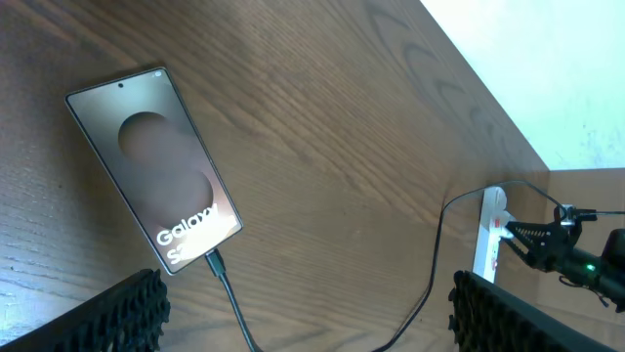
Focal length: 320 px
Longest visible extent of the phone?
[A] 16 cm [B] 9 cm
A
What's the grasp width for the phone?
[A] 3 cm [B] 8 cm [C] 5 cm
B
